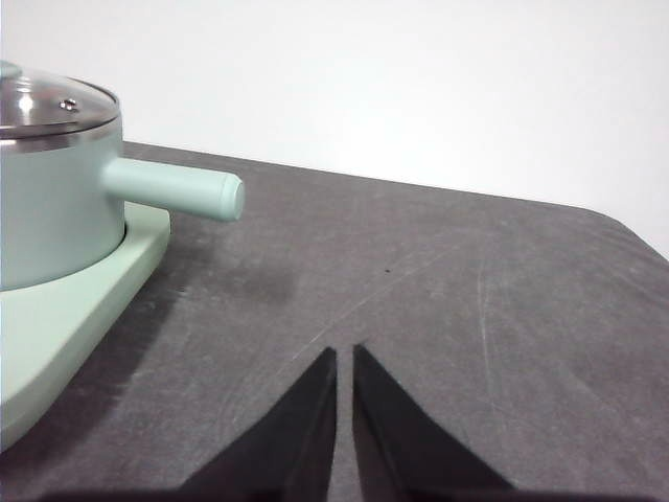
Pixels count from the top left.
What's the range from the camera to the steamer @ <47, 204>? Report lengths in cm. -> Its depth is about 26.5 cm.
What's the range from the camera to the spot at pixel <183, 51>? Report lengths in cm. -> Its depth is about 67.2 cm.
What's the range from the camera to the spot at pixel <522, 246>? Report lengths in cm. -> Its depth is about 58.9 cm.
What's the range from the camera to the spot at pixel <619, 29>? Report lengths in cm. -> Its depth is about 64.3 cm.
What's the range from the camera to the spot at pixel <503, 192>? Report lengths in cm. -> Its depth is about 75.1 cm.
